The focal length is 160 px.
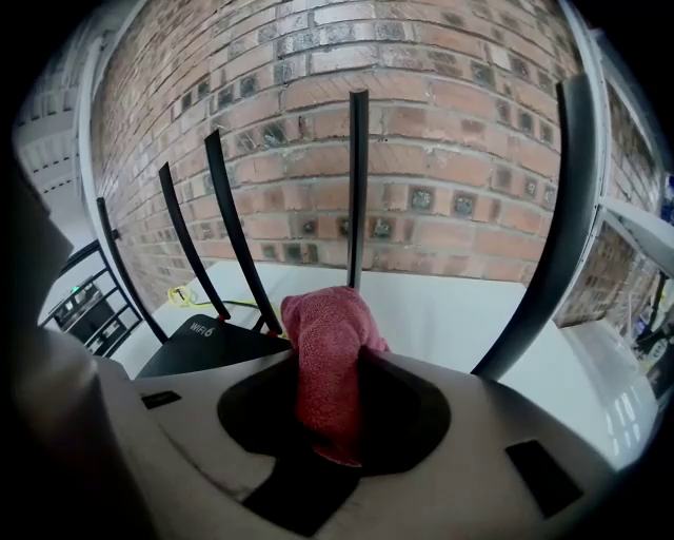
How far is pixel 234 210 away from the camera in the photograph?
108 millimetres

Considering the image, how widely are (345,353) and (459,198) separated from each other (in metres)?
0.31

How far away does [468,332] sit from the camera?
0.19 m

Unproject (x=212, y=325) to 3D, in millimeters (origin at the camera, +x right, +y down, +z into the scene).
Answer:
(-152, 68, 159)

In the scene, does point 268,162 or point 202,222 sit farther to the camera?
point 202,222

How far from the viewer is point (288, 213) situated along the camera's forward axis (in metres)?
0.31

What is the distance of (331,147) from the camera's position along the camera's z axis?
22.9 centimetres

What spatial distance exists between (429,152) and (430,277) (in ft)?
0.77

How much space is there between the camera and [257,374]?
0.201ft

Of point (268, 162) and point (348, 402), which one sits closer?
point (348, 402)

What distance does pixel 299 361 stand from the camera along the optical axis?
84mm

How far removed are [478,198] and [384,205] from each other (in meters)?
0.18

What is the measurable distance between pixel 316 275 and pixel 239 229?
0.22 metres

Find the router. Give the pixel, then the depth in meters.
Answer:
[205,343], 0.138 meters

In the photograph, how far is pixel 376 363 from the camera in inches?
3.13

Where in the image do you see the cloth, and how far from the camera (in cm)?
[322, 315], 9.5 cm

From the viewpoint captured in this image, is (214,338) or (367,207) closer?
(214,338)

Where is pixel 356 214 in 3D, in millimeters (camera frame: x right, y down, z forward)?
(11, -31, 87)

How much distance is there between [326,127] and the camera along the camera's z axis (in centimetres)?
21.2
